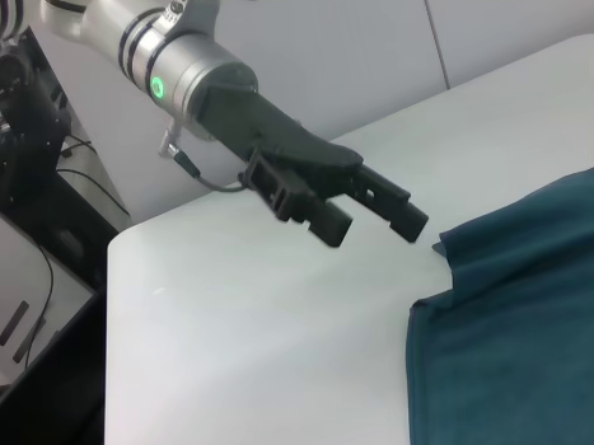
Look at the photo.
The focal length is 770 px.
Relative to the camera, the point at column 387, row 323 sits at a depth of 54.3 cm.
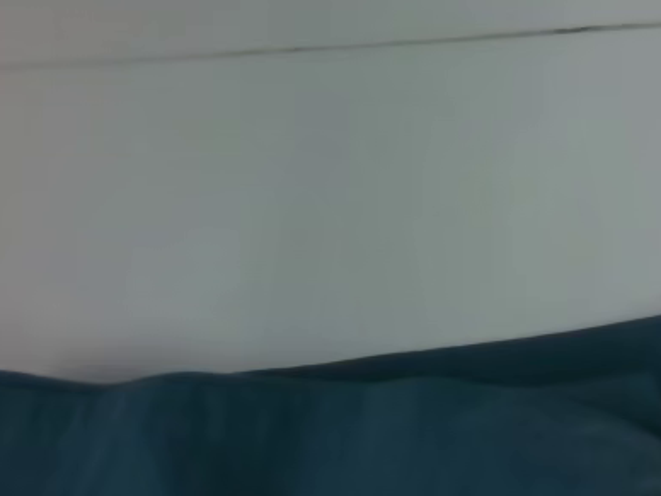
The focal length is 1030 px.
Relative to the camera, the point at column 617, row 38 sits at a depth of 33.6 cm.
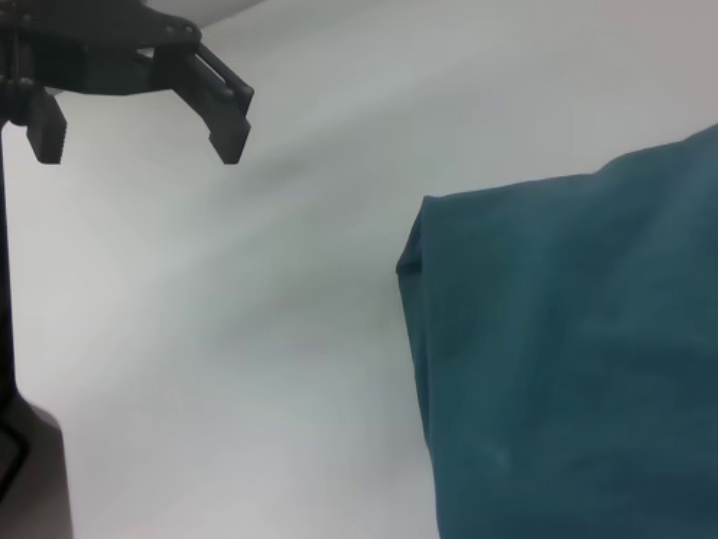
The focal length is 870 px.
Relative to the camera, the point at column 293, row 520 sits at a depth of 37.7 cm.
